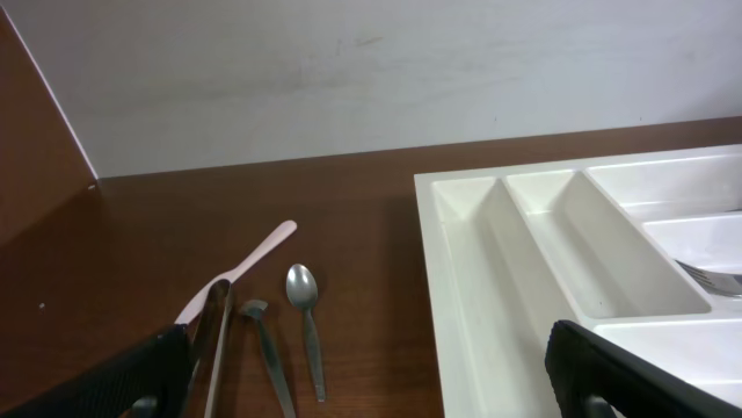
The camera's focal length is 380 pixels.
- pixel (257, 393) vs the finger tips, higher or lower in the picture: Lower
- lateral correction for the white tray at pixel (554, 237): Right
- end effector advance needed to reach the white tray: 10.2 inches
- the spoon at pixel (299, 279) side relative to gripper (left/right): Left
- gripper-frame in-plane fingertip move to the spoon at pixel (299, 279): 2.5 inches to the left / 5.1 inches down
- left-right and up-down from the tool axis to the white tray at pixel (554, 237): 7.3 inches to the right / 4.8 inches down
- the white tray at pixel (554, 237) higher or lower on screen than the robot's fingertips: Higher
